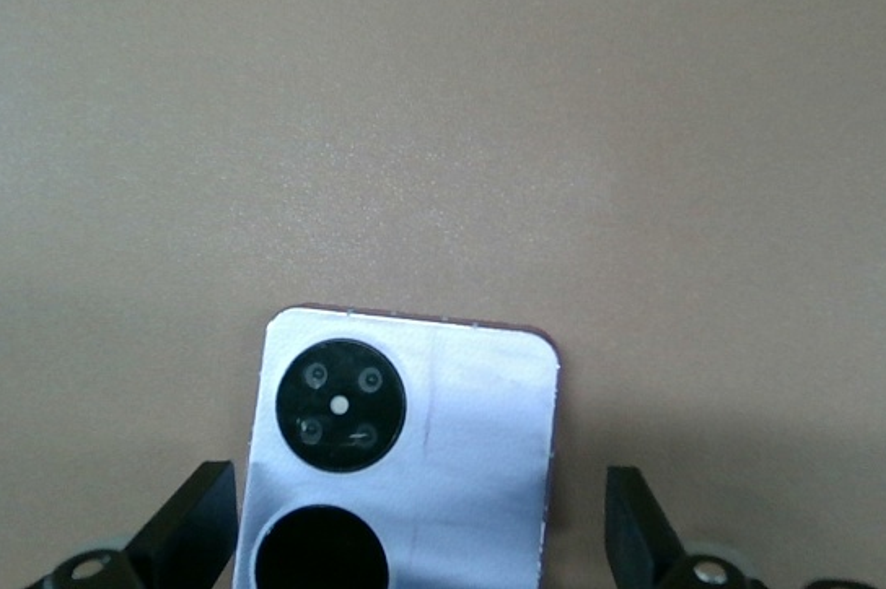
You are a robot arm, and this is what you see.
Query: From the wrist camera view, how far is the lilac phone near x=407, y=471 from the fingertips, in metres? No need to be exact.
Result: 0.01
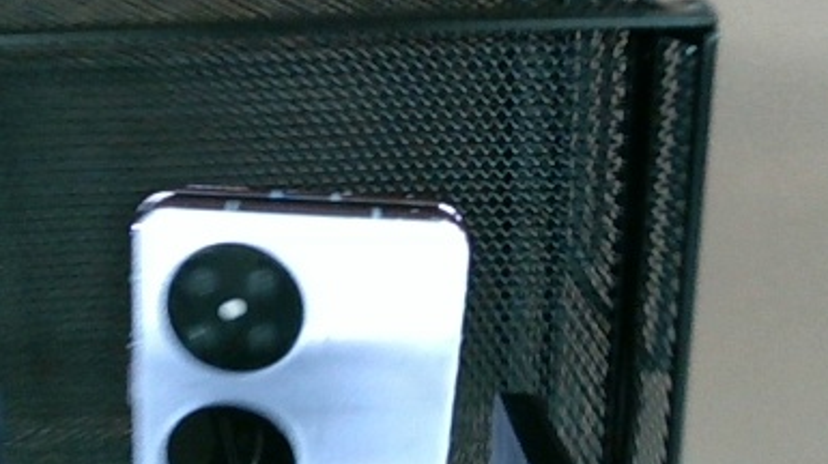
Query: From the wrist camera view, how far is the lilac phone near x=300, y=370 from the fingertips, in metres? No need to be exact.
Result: 0.03
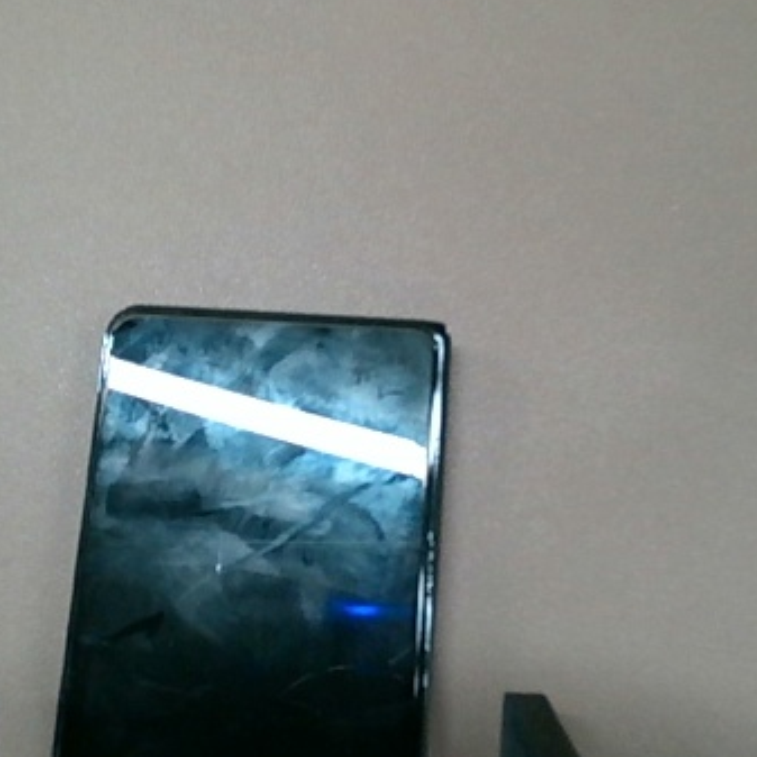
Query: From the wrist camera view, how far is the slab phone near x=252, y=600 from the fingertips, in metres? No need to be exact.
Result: 0.02
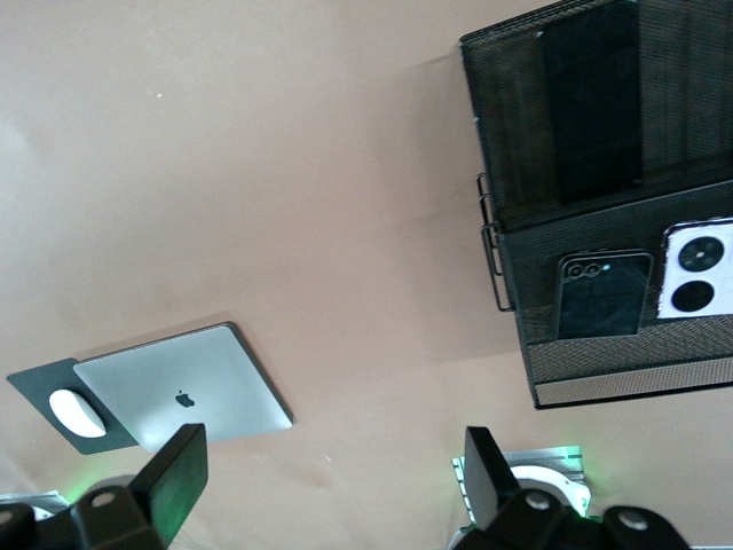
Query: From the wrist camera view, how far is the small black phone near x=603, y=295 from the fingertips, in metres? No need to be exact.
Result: 0.30
